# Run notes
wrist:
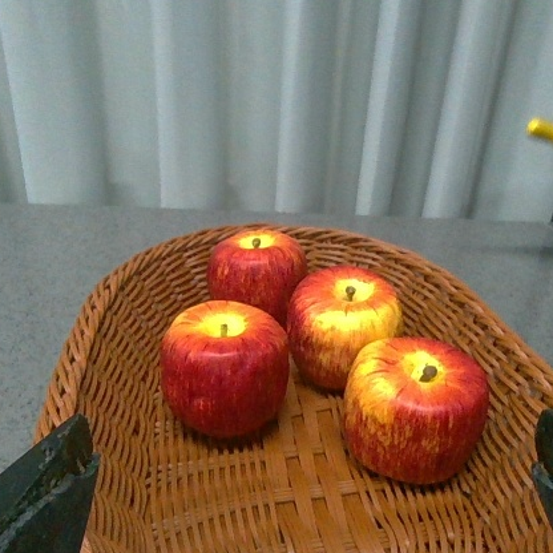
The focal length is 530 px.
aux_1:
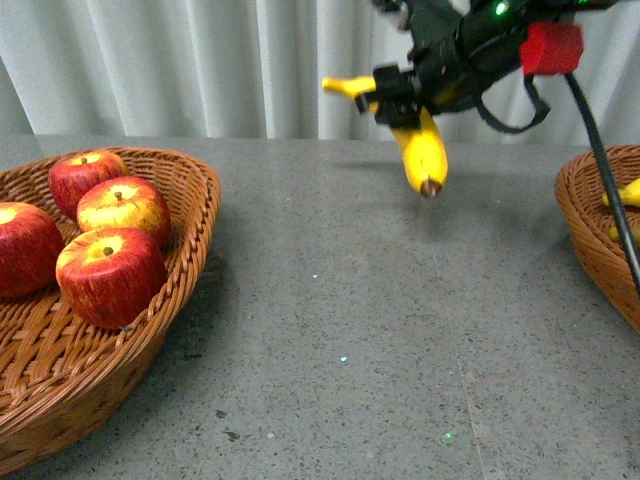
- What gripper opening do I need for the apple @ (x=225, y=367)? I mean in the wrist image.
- About 6.5 cm, judging by the image.
